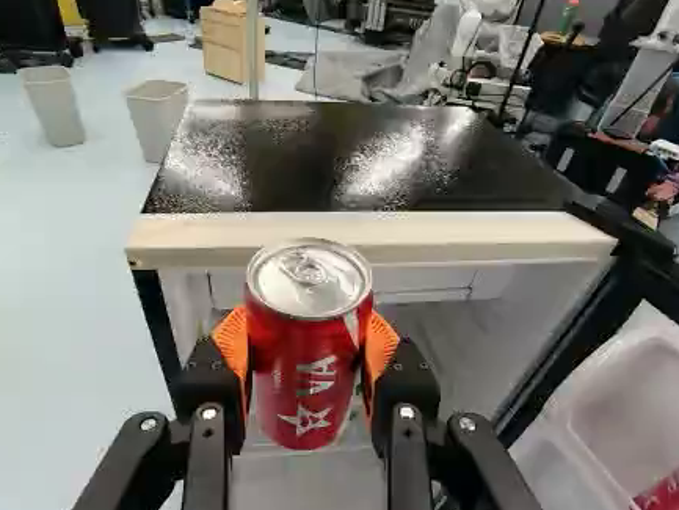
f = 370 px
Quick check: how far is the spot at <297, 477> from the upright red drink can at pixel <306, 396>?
0.71 meters
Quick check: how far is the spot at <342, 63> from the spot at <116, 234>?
3.11 meters
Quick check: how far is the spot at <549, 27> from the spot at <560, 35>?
0.66 meters
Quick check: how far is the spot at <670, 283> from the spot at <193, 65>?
4.49 meters
